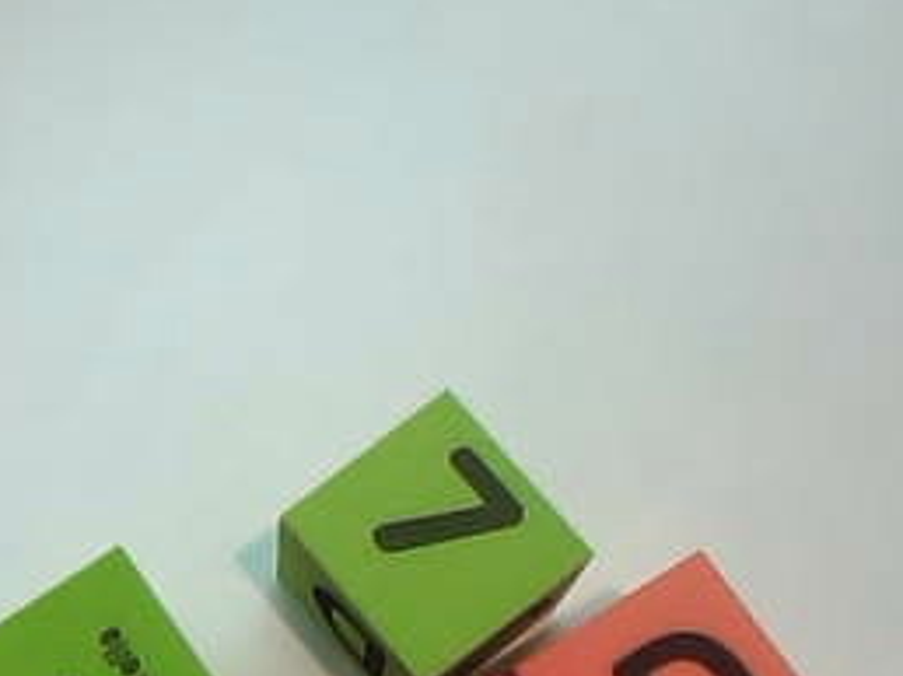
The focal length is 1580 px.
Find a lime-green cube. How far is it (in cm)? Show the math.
Location: (421, 551)
Opposite edges: (350, 467), (503, 646)
Size in pixels = √((503 − 350)² + (646 − 467)²) = 235 px
Physical size ≈ 5.2 cm
Depth = focal length × physical size / size in pixels = 1580 × 5.2 / 235 = 35.0 cm
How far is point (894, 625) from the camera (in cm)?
39.4
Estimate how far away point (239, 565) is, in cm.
40.4
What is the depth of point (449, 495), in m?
0.354
